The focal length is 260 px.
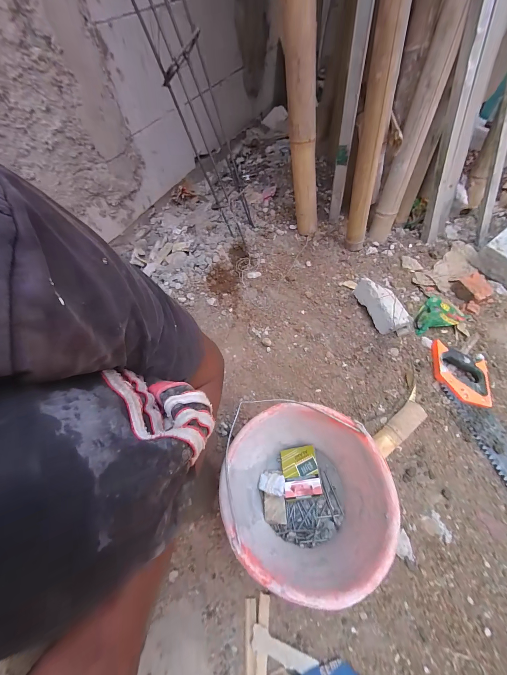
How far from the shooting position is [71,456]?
105 mm

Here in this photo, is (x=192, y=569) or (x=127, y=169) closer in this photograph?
(x=192, y=569)

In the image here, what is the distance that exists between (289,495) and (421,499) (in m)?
0.25

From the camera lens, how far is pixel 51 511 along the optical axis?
98 mm

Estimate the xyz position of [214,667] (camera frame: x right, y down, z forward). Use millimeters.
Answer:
(-56, 477, 369)

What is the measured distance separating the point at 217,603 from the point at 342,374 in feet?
1.55

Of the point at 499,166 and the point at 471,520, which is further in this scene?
the point at 499,166

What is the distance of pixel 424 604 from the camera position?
411 millimetres

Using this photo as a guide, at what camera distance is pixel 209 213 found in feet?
2.87

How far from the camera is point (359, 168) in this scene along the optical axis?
2.055 feet

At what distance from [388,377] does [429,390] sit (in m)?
0.09

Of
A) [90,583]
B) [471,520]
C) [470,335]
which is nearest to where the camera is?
[90,583]

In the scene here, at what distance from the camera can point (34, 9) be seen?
43.1 centimetres

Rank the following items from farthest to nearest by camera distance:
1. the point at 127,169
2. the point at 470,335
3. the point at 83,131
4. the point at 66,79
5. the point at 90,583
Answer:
1. the point at 127,169
2. the point at 470,335
3. the point at 83,131
4. the point at 66,79
5. the point at 90,583

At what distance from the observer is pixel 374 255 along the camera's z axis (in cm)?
77.7

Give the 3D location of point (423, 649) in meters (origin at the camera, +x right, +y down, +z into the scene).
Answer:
(0.258, 0.475, 0.388)

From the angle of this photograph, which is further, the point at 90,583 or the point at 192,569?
the point at 192,569

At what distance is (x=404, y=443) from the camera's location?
20.66 inches

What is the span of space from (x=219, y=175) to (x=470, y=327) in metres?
1.03

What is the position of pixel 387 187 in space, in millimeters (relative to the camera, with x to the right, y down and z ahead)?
(375, -419, 715)

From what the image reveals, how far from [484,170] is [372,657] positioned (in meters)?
1.17

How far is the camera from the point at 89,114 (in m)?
0.57

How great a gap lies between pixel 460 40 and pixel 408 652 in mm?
1102
